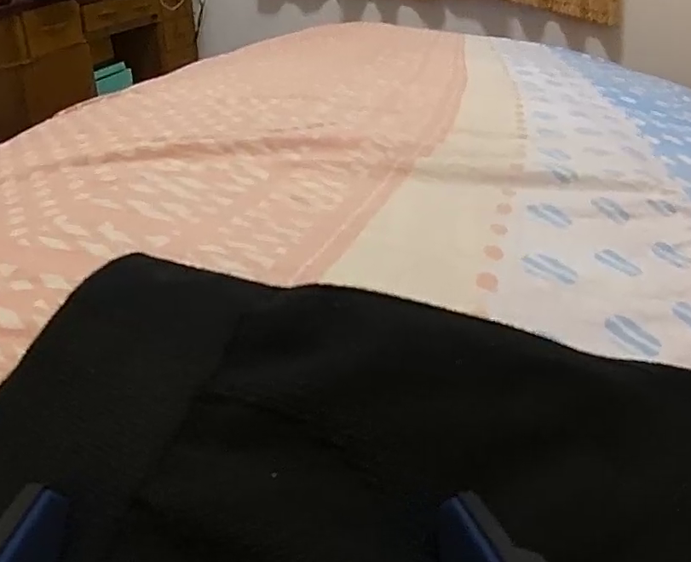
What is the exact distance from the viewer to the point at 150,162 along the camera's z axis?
311 mm

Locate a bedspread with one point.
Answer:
(111,184)

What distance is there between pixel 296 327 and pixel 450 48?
0.955 meters

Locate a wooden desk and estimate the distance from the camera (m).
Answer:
(60,48), 1.389 m

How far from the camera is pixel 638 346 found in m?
0.203

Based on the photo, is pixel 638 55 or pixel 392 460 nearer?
pixel 392 460

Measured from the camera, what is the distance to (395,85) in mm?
570

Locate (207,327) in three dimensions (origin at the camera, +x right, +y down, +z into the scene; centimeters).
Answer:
(-3.8, 1.2, 14.0)

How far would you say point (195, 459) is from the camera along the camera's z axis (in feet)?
0.351

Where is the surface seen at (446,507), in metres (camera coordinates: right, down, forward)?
(0.022, 0.045, 0.099)

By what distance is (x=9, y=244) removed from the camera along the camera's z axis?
0.217 m

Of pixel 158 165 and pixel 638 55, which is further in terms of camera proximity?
pixel 638 55

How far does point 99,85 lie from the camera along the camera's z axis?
1.703m

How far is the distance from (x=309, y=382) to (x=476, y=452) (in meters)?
0.046

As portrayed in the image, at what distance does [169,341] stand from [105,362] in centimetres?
1.8

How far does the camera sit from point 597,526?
4.13 inches

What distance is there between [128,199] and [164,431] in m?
0.188

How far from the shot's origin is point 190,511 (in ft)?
0.314

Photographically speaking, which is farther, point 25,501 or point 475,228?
point 475,228
